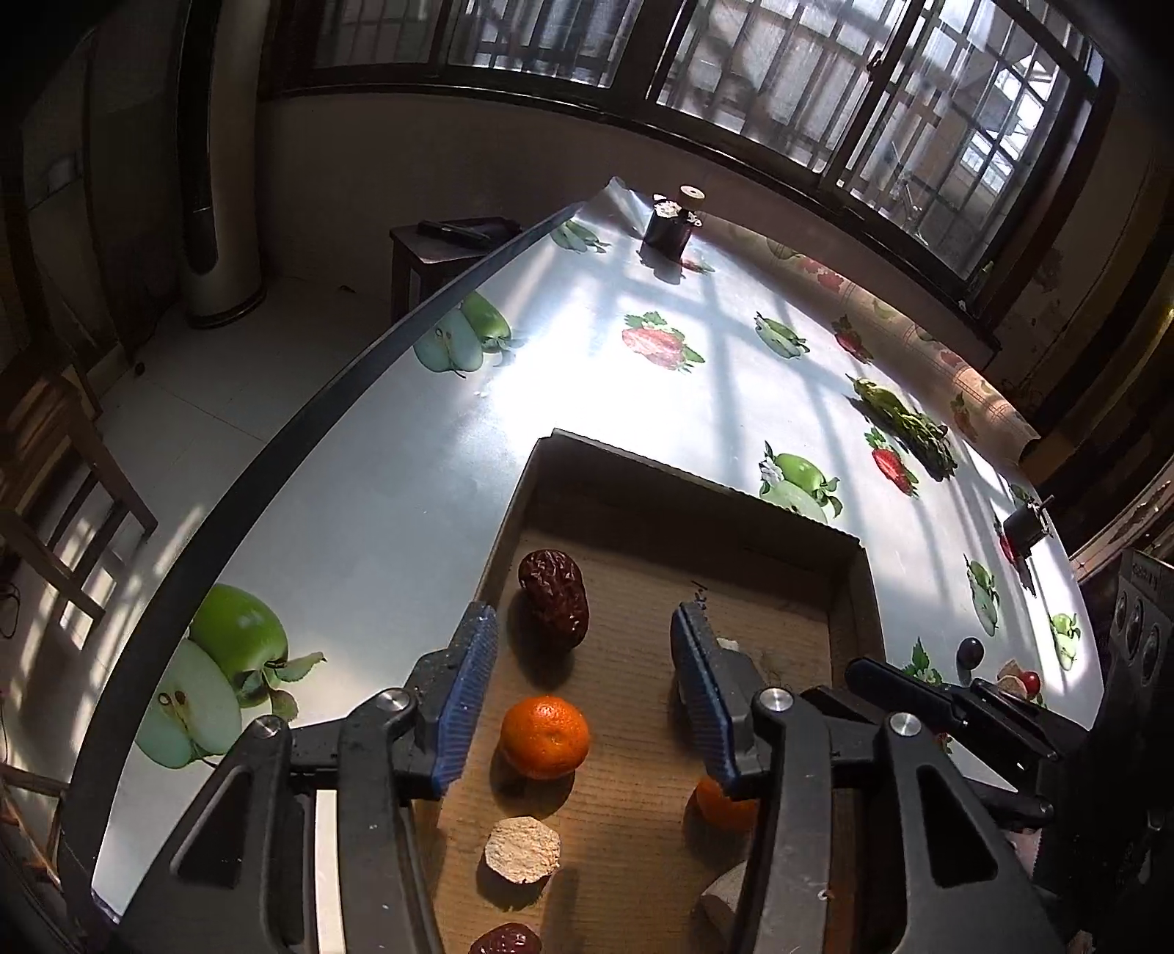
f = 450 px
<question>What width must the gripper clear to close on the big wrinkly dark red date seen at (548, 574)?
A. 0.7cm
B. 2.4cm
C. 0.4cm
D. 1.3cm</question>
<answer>B</answer>
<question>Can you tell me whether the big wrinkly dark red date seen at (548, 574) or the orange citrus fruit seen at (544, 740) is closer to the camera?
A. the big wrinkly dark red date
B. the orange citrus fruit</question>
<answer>B</answer>
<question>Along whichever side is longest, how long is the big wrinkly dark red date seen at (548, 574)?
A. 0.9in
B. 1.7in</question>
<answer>B</answer>
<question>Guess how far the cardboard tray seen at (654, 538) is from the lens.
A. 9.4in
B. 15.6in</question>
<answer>A</answer>
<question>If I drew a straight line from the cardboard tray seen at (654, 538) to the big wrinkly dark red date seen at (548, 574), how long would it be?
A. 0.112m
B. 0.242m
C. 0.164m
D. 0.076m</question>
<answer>D</answer>
